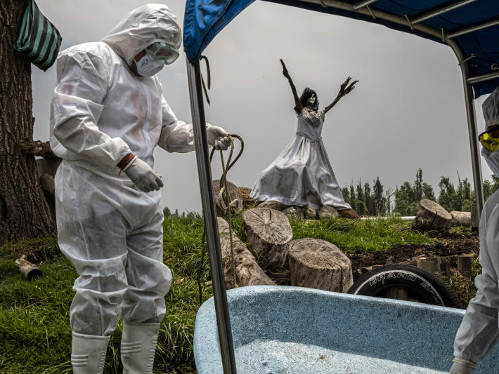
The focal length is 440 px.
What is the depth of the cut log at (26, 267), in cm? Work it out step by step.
Endpoints: (18, 258), (35, 276)
Physical size: about 24.2 cm
Size in the image = sqrt((35 - 18)^2 + (276 - 258)^2) = 25 px
Distance = focal length * physical size / size in the image = 440 * 24.2 / 25 = 425.9 cm
